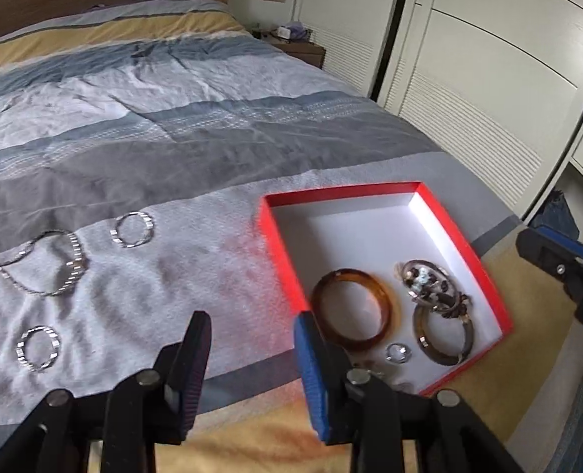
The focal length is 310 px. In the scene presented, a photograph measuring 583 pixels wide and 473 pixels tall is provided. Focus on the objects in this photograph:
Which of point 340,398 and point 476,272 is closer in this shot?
point 340,398

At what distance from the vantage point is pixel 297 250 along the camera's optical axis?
0.945 feet

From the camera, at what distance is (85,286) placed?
0.213 meters

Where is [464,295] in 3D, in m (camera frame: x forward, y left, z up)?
(0.280, -0.182, -0.060)

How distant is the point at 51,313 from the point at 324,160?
1.184 ft

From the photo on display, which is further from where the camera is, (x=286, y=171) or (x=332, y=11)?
(x=332, y=11)

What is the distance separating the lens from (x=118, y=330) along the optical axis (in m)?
0.197

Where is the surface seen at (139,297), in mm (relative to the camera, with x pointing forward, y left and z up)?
(220, 121, -49)

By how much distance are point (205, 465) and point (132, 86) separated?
65.0 centimetres

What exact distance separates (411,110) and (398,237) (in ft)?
3.825

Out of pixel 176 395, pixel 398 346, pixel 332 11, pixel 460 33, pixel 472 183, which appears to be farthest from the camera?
pixel 332 11

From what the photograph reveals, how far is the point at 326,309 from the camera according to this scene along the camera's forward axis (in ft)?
0.833

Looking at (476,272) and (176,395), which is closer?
(176,395)

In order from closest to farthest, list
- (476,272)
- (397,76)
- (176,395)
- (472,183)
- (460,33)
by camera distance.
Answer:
(176,395) < (476,272) < (472,183) < (460,33) < (397,76)

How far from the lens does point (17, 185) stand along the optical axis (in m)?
0.270

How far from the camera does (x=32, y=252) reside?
21.7 centimetres

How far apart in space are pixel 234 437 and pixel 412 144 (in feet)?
1.756

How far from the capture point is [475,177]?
51.5cm

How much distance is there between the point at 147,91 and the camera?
50.4cm

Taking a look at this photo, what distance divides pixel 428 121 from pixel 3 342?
1.462m

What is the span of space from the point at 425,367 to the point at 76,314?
0.977ft

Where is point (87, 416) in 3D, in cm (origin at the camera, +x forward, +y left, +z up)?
(5.6, 5.1, -4.7)

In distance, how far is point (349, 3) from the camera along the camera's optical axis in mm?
1260
